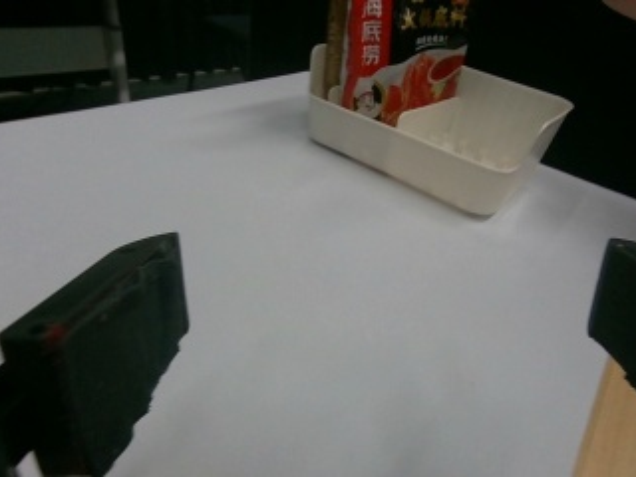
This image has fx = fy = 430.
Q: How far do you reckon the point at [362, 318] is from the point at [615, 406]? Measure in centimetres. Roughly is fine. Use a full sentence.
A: The segment joining the point at [362, 318] and the point at [615, 406] has a length of 15 cm.
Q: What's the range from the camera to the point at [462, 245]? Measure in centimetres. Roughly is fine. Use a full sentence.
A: The point at [462, 245] has a depth from the camera of 34 cm.
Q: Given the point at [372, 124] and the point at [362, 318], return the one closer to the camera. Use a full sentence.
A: The point at [372, 124] and the point at [362, 318] differ in depth, and the closer of them is the point at [362, 318].
